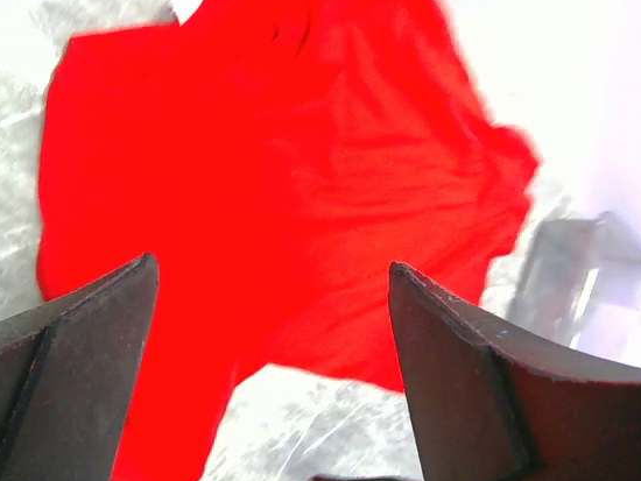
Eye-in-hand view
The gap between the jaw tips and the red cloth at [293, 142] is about 10.6 inches.
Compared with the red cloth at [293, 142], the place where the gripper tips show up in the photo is lower.
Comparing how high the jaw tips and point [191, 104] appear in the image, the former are lower.
